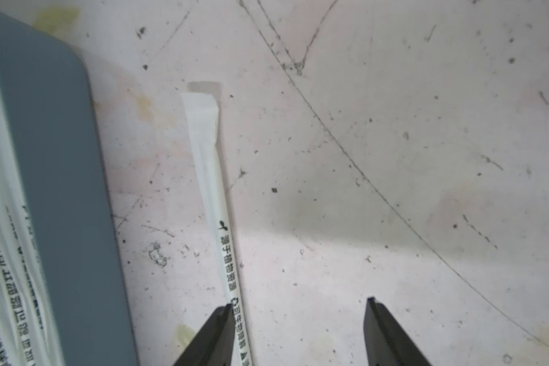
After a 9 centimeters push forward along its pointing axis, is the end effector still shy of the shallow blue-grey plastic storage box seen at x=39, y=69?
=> No.
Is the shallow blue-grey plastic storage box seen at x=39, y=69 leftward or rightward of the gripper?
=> I'm going with left.
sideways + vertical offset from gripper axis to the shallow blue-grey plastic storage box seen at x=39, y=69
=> It's 10.3 centimeters to the left and 7.4 centimeters up.
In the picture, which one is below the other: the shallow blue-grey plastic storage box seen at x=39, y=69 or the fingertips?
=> The fingertips appear below the shallow blue-grey plastic storage box seen at x=39, y=69 in the picture.
